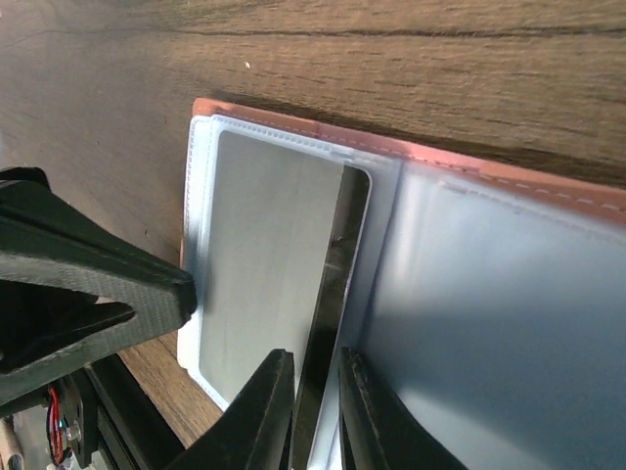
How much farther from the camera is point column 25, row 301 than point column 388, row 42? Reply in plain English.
The gap is 5.0 centimeters.

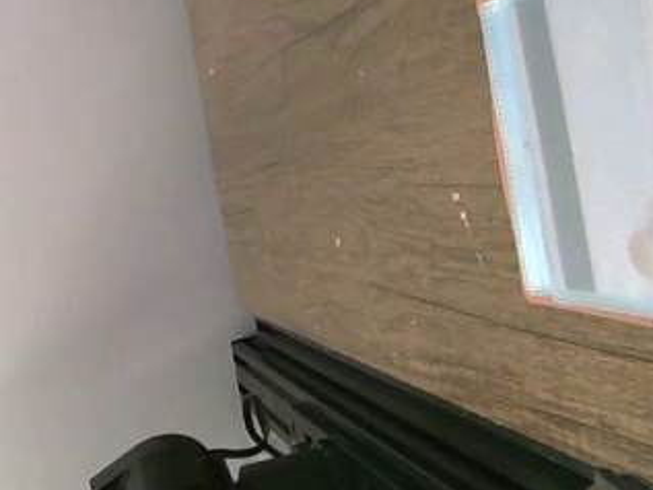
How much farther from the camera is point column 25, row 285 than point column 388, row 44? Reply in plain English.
The gap is 36.2 centimeters.

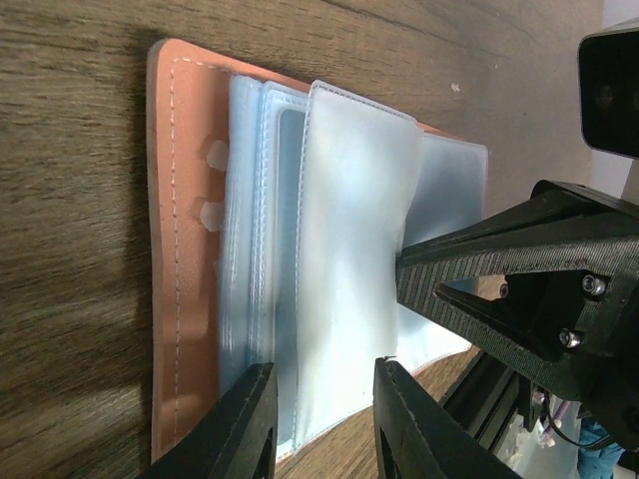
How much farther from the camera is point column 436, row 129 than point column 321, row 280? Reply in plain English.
The gap is 5.6 centimeters.

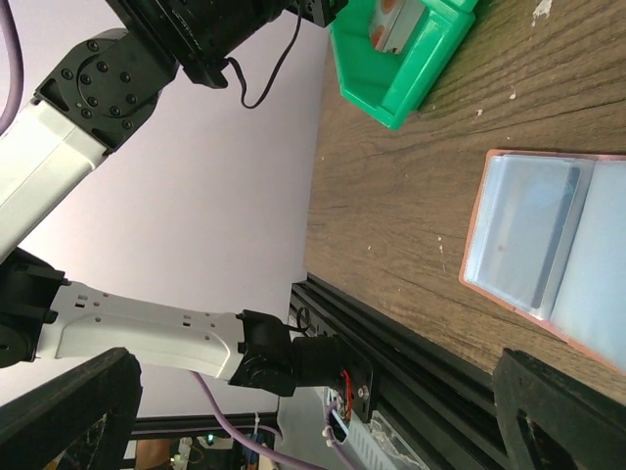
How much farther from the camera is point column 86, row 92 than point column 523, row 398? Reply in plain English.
The gap is 15.8 centimeters.

